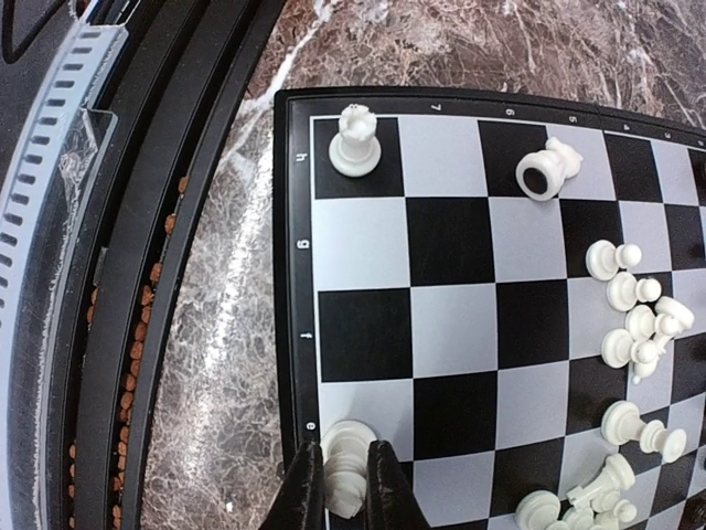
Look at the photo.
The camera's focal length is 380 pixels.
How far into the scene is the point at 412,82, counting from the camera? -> 0.152 m
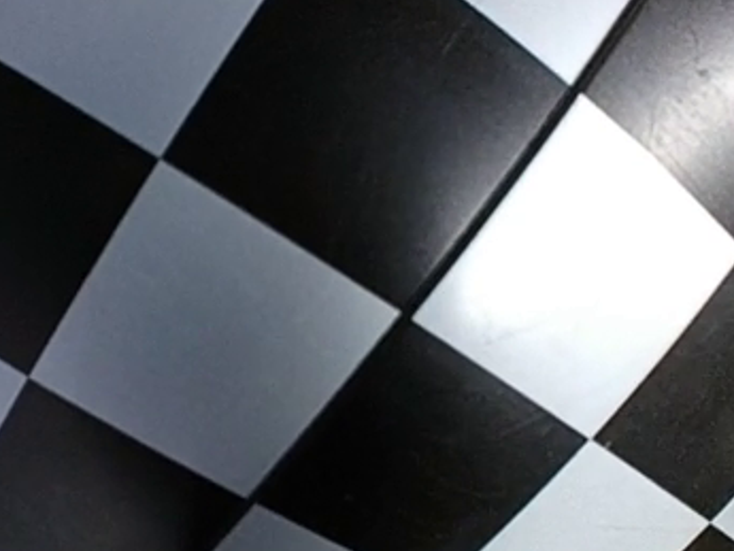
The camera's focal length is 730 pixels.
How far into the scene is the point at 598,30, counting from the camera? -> 0.074 m
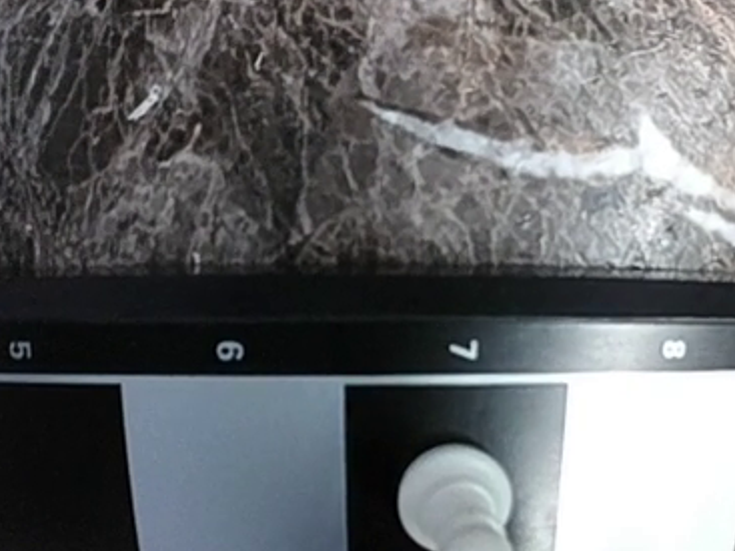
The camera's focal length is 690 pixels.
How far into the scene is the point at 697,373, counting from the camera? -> 0.094 m
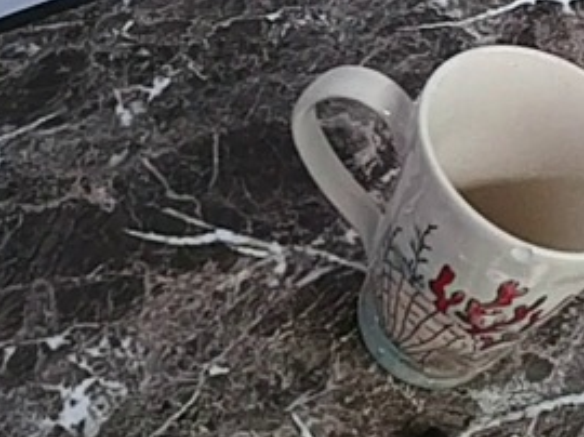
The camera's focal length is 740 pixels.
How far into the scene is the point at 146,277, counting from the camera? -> 0.357 m
